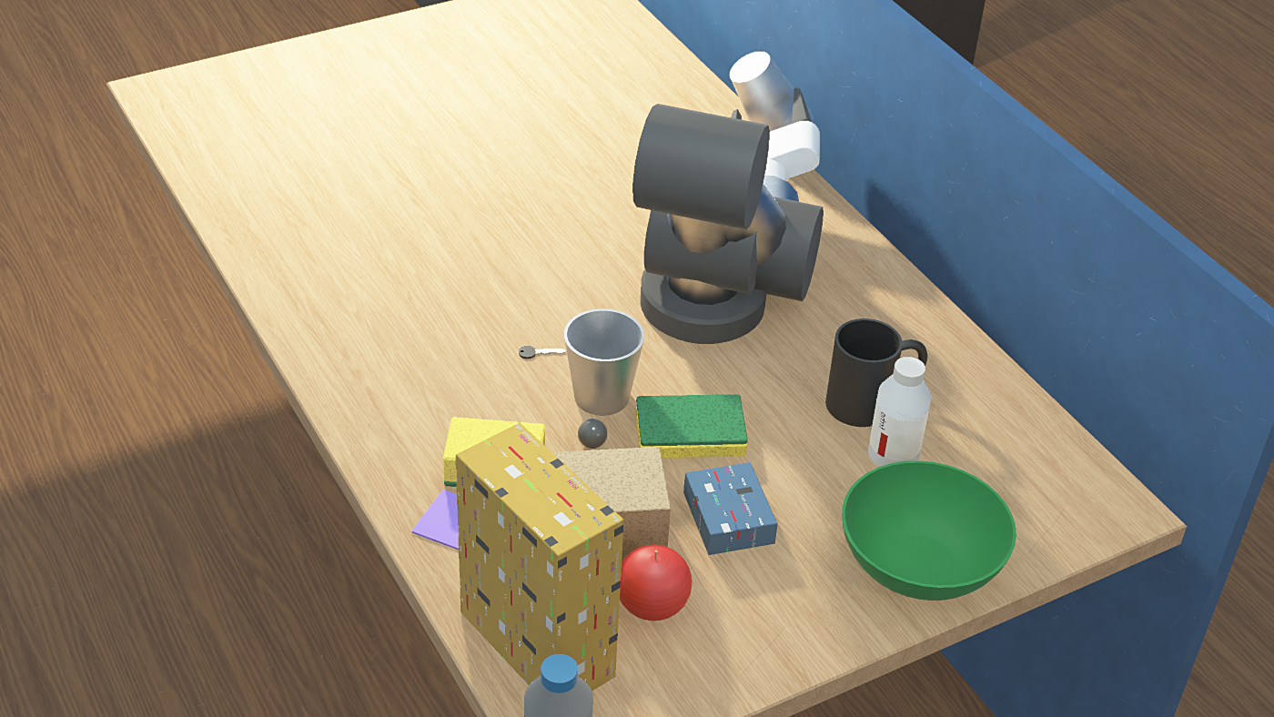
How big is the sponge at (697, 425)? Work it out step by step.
True size ≈ 11.0 cm
Edge pixels: (637, 427), (745, 425)
Size in pixels = √((745 − 637)² + (427 − 425)²) = 108 px
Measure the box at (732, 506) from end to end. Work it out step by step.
True size ≈ 7.4 cm
Edge pixels: (693, 514), (767, 501)
Size in pixels = √((767 − 693)² + (514 − 501)²) = 75 px
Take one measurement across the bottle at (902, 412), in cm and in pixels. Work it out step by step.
True size ≈ 5.0 cm
Edge pixels: (876, 408), (926, 417)
Size in pixels = √((926 − 876)² + (417 − 408)²) = 51 px
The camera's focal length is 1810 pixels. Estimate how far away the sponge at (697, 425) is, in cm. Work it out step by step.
Distance = focal length × true size ÷ size in pixels = 1810 × 11.0 ÷ 108 = 184.4 cm
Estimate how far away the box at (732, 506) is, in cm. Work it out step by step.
Distance = focal length × true size ÷ size in pixels = 1810 × 7.4 ÷ 75 = 178.6 cm
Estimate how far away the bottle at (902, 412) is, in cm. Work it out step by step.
Distance = focal length × true size ÷ size in pixels = 1810 × 5.0 ÷ 51 = 177.5 cm
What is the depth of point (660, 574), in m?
1.646
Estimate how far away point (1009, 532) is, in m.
1.718
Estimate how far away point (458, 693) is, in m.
2.363
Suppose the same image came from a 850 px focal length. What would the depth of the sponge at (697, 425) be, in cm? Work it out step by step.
Distance = focal length × true size ÷ size in pixels = 850 × 11.0 ÷ 108 = 86.6 cm
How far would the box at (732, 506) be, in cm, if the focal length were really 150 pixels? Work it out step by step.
Distance = focal length × true size ÷ size in pixels = 150 × 7.4 ÷ 75 = 14.8 cm
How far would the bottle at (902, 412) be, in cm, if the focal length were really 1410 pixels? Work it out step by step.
Distance = focal length × true size ÷ size in pixels = 1410 × 5.0 ÷ 51 = 138.2 cm
